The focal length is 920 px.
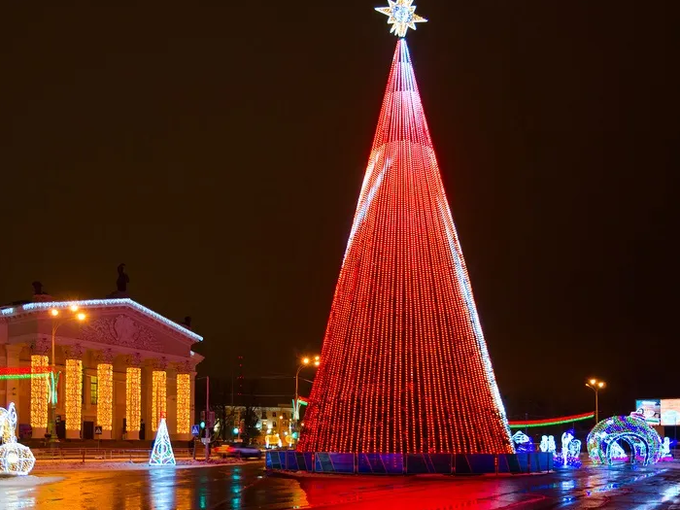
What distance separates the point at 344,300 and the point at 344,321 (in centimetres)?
62

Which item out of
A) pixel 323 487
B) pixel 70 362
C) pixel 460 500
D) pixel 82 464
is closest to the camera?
pixel 460 500

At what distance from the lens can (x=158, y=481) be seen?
89.7ft

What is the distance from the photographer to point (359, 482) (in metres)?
25.1

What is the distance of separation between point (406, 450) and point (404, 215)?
6844 mm

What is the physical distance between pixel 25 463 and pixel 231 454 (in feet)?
90.8

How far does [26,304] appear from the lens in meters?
56.7

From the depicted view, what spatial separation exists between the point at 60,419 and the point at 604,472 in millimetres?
37963

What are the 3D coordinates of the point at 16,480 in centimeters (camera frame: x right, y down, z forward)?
(-926, 644, 2642)

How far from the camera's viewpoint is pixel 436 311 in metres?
26.5

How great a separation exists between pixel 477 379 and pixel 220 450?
34.7m

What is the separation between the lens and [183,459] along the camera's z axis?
49.7 metres

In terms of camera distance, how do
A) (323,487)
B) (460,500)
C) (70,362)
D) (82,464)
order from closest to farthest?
(460,500) < (323,487) < (82,464) < (70,362)

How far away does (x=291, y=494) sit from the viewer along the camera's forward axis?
827 inches

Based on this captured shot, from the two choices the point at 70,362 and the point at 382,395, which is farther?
the point at 70,362

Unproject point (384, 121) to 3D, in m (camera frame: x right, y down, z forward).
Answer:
(1.34, -4.02, 27.74)

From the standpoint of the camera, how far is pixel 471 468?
27383 mm

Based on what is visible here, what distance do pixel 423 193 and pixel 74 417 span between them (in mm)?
38830

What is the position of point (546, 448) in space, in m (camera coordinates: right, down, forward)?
(10.76, 10.08, 47.69)

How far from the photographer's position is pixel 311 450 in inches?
1109

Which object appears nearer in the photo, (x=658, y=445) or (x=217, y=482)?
(x=217, y=482)

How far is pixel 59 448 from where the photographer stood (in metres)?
47.4
